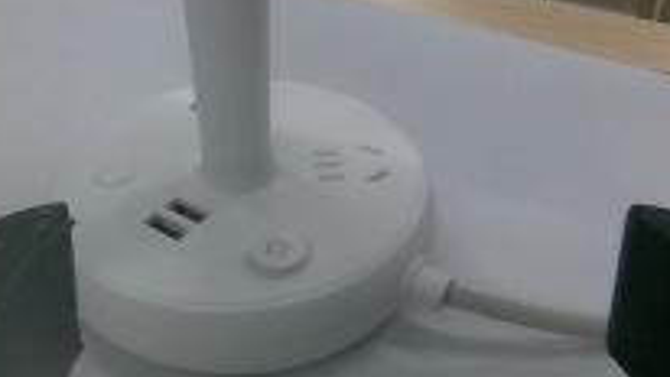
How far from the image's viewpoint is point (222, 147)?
0.196m

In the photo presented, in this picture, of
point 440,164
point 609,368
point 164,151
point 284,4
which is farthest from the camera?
point 284,4

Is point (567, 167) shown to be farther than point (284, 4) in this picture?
No

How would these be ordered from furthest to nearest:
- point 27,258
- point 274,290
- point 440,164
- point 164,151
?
point 440,164 > point 164,151 > point 274,290 > point 27,258

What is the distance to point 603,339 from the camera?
0.665ft

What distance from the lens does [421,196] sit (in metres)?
0.205

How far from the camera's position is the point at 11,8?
0.373 metres

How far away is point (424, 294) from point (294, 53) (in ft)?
0.584

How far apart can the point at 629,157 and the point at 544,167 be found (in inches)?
1.32

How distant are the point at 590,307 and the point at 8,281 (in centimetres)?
17.9

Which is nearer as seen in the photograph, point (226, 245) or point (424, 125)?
point (226, 245)

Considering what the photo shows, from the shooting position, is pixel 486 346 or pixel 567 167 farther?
pixel 567 167

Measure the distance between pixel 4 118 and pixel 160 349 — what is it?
0.526ft

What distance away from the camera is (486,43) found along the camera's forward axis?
34.5cm

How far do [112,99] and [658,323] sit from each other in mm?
255

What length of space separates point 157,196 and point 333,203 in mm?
50

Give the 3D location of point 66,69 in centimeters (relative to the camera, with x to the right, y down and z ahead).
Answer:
(-12.5, -5.5, 32.0)

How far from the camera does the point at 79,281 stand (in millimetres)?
180

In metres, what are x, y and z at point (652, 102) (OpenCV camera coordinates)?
(0.131, -0.036, 0.305)

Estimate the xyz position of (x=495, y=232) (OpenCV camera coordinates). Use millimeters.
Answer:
(53, 15, 239)

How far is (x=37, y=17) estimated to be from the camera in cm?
36.4

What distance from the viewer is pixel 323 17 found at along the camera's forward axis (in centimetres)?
36.6

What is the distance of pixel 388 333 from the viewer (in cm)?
20.2
